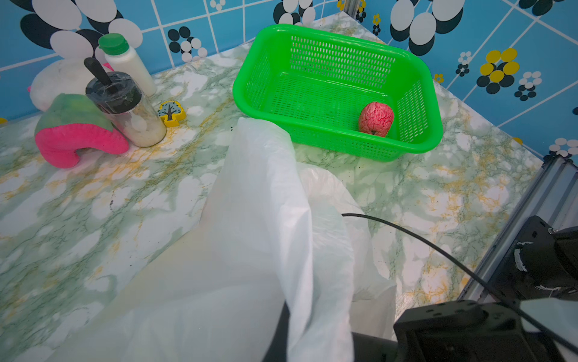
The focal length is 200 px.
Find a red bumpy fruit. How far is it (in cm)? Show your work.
Position in the image: (377, 118)
Endpoints: (360, 114), (392, 123)
Apparent size = √((392 − 360)² + (123 − 114)²) = 33 px
Real size ≈ 6.7 cm
Distance from the camera = focal length × real size / apparent size = 200 × 6.7 / 33 = 40.6 cm
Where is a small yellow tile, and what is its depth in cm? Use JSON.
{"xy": [171, 113], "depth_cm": 41.1}
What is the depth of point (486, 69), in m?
0.53
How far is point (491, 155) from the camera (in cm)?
47.0
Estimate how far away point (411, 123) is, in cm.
42.1
